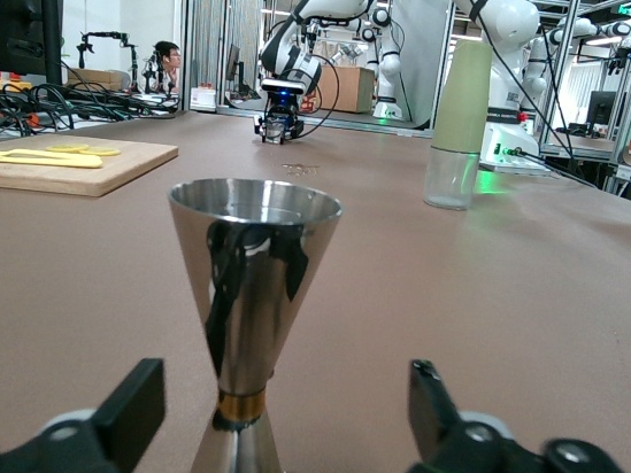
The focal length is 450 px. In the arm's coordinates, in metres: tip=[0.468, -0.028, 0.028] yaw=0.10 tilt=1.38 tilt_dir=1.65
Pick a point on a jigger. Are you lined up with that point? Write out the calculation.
Jigger: at (255, 237)
Where the gripper would land if it went straight down: (281, 462)
Gap right in the image: about -0.010 m
Gap up in the image: about -0.042 m (as if seen from straight overhead; perspective puts the point's pixel above the landing spot)
Image right, in the arm's axes = (cos(yaw), sin(yaw)) = (cos(0.10), sin(0.10)) = (0.995, 0.100)
Image up, in the arm's axes = (-sin(yaw), cos(yaw)) = (-0.100, 0.995)
Move = gap right * image right + gap up * image up = -0.010 * (0.995, 0.100) + (-0.042) * (-0.100, 0.995) = (-0.006, -0.043) m
New position = tip + move = (0.468, -0.028) + (-0.006, -0.043) = (0.462, -0.071) m
Distance to move = sqrt((-0.006)^2 + (-0.043)^2) = 0.043 m
Lined up (within 0.02 m)? 0.043 >= 0.02, so no
